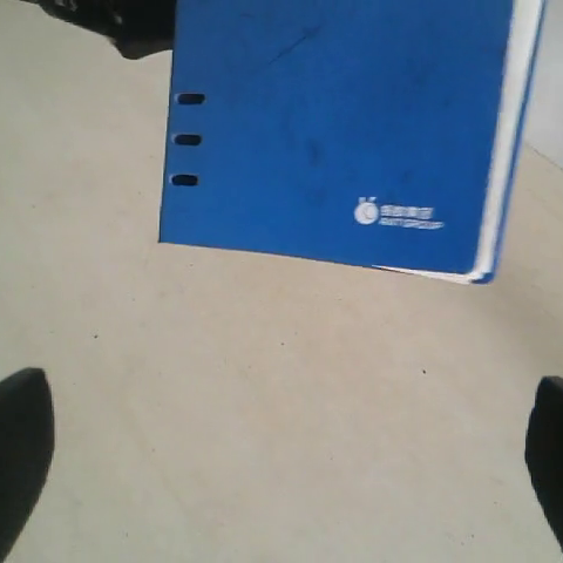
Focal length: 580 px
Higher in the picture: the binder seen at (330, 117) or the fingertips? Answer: the binder seen at (330, 117)
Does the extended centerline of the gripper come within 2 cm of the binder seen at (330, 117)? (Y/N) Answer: N
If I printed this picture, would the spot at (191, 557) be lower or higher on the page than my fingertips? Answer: lower
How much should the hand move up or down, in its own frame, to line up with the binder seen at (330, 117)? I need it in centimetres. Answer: up: 5.5 cm
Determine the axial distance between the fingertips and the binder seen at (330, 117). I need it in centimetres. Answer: about 4.2 cm
